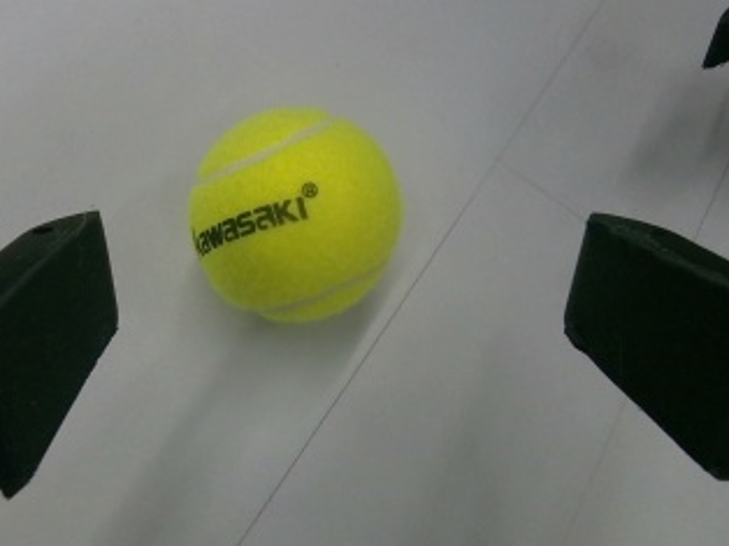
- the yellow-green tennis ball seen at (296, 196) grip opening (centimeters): 6.2
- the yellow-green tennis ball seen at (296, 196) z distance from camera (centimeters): 13.0
